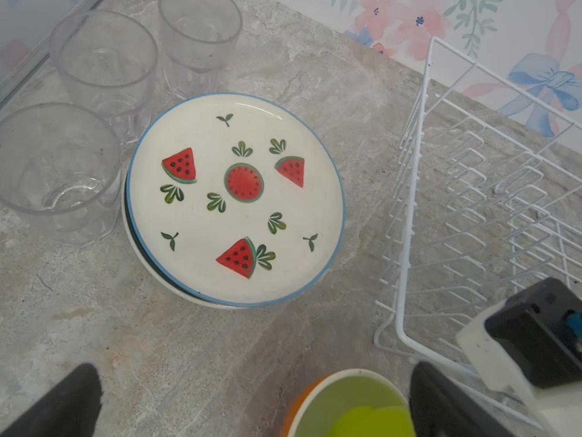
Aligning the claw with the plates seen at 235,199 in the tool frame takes 0.016 m to the left and 0.053 m down.
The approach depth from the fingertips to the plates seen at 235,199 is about 0.212 m.
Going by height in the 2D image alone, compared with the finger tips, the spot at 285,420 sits lower.
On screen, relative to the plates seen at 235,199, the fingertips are lower.
